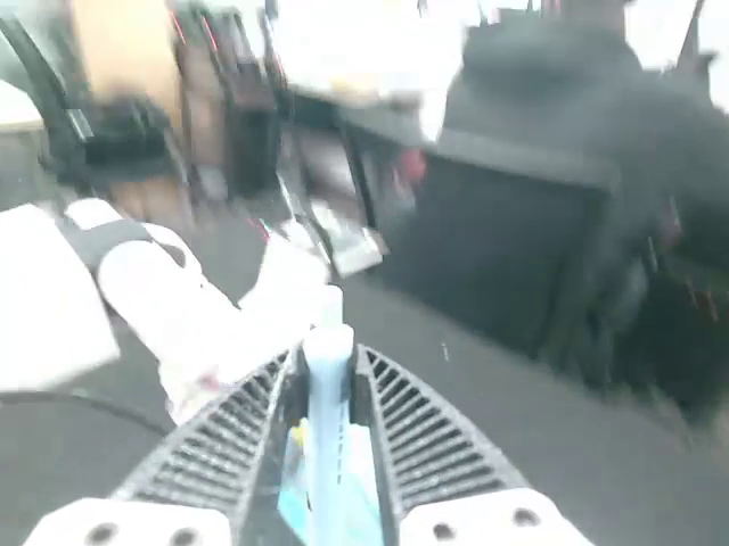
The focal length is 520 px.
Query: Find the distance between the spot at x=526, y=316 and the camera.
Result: 761 millimetres
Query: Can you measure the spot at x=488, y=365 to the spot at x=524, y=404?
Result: 56 millimetres
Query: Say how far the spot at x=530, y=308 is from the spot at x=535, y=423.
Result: 312 millimetres
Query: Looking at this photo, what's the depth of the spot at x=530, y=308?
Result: 751 millimetres
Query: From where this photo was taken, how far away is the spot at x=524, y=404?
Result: 484 millimetres
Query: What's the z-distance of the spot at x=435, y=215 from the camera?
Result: 775 millimetres
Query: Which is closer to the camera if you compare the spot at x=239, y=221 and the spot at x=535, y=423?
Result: the spot at x=535, y=423
